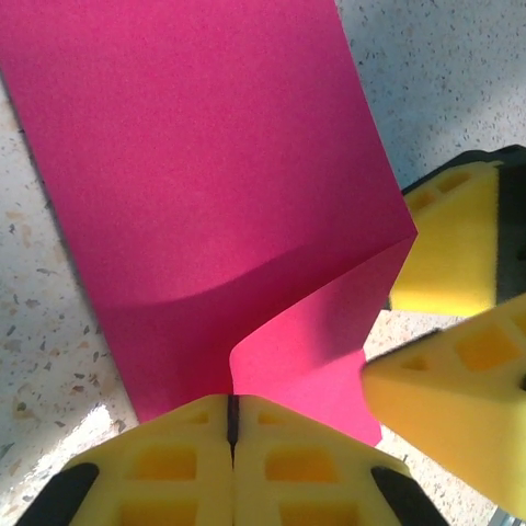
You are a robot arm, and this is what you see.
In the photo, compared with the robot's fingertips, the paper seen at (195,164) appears higher.
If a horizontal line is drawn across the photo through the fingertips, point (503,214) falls above it.
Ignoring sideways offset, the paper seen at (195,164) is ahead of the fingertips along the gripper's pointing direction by 0.05m.
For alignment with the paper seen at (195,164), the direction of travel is left.
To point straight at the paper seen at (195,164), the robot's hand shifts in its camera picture up.
